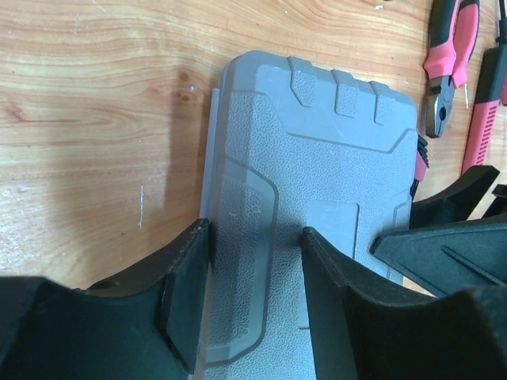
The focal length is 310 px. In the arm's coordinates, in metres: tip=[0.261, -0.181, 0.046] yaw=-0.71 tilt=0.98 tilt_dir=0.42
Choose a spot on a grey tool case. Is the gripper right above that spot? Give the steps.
Grey tool case: at (312, 146)
Going straight down, the gripper lands at: (256, 231)
Offset right in the picture ≈ 0.022 m
Offset up in the picture ≈ 0.042 m
Picture right, in the arm's axes = (cos(yaw), sin(yaw)) = (cos(-0.71), sin(-0.71)) = (0.758, -0.652)
Picture up, in the arm's axes = (-sin(yaw), cos(yaw)) = (0.652, 0.758)
Move = offset right × picture right + offset up × picture up = 0.022 × (0.758, -0.652) + 0.042 × (0.652, 0.758) = (0.044, 0.017) m
Target = tip + move = (0.261, -0.181) + (0.044, 0.017) = (0.305, -0.164) m
Length of the move = √(0.044² + 0.017²) = 0.047 m
Lined up (within 0.02 m)? 0.047 ≥ 0.02, so no
